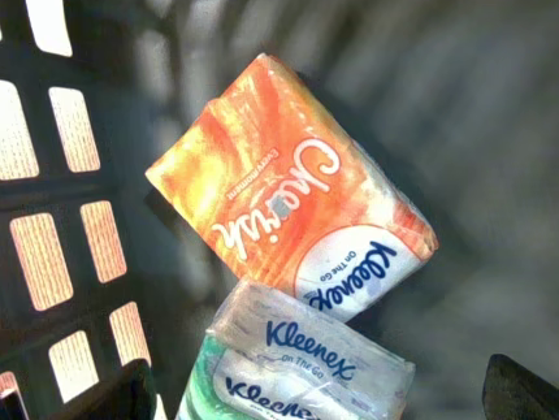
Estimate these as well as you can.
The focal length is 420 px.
Q1. How far is the packet @ (274, 185) in front of your fingers, counting only the direction they point in cm? Digits only.
A1. 3.9

Q2. How far across, left or right, is the packet @ (274, 185) from the jaws in cm? Digits only. Count right as positive.
A2. -1.2

